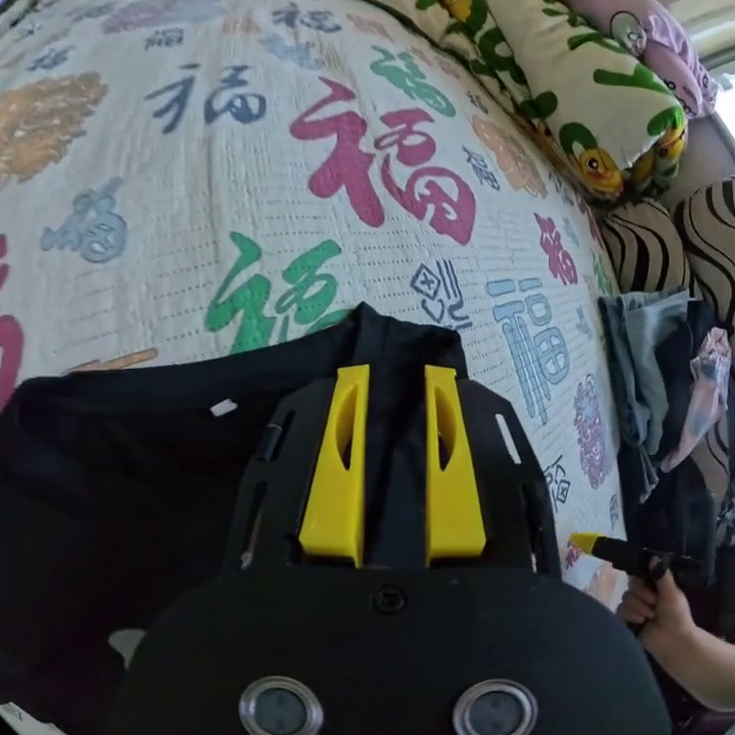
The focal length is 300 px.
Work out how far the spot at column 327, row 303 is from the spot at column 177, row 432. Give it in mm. I'd say 110mm.
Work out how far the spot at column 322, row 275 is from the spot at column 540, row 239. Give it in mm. I'd say 325mm.
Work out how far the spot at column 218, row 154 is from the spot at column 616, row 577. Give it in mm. I'd say 735mm.
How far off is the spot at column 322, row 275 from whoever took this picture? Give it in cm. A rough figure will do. Its depth is about 18cm.
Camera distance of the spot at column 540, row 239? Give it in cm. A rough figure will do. It's about 34cm away.
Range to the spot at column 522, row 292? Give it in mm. About 285mm from the camera.
